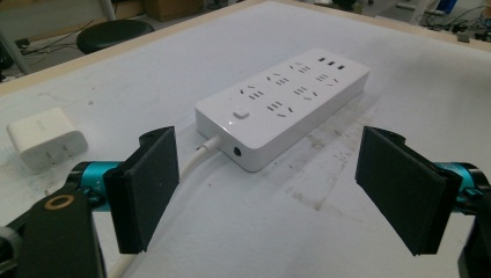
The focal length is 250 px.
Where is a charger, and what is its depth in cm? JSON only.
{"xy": [48, 141], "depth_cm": 20.9}
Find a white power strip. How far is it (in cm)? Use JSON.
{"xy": [263, 112], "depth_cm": 24.0}
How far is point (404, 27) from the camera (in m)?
0.53
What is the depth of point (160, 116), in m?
0.28
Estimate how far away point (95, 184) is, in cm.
7.5
